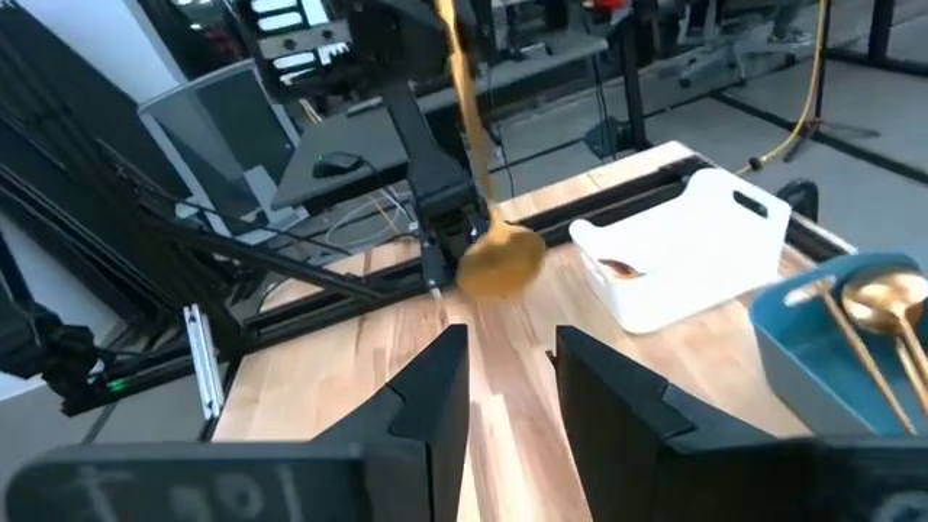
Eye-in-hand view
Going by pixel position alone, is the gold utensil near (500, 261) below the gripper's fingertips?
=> No.
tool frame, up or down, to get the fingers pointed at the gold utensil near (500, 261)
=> It's down in the gripper's frame.
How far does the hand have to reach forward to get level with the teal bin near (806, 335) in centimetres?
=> About 26.7 cm, forward only.
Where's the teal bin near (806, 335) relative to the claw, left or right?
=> Right.
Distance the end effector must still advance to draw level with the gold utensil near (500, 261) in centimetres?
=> The gold utensil near (500, 261) is 12.7 cm ahead.
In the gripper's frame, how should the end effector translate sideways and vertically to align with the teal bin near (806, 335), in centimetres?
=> It's 28.4 cm to the right and 15.1 cm down.
